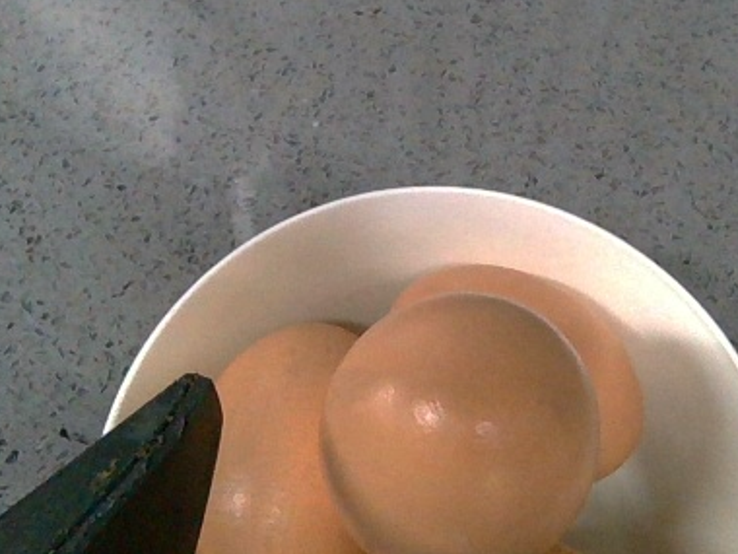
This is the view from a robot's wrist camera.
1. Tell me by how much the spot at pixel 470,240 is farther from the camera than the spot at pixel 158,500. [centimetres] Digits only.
7.6
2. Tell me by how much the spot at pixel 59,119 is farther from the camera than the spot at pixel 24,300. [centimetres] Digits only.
3.5
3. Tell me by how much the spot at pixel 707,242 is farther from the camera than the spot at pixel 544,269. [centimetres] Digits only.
5.2
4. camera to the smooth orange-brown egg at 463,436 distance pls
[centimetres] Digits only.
10.0
